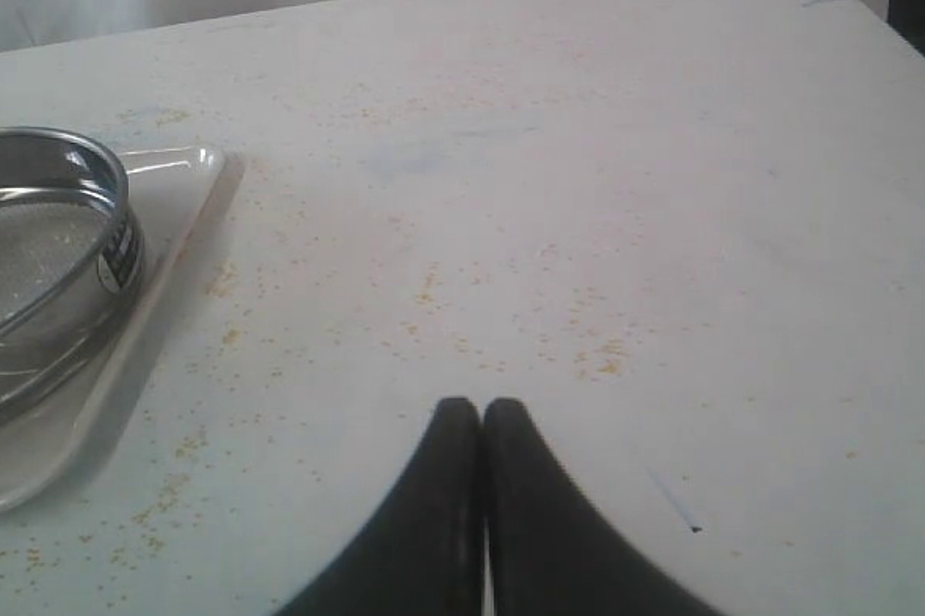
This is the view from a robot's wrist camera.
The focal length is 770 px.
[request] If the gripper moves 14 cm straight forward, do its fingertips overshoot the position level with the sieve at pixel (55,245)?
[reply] no
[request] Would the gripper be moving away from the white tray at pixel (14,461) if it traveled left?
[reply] no
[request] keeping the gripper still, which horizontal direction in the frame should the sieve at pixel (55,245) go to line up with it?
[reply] right
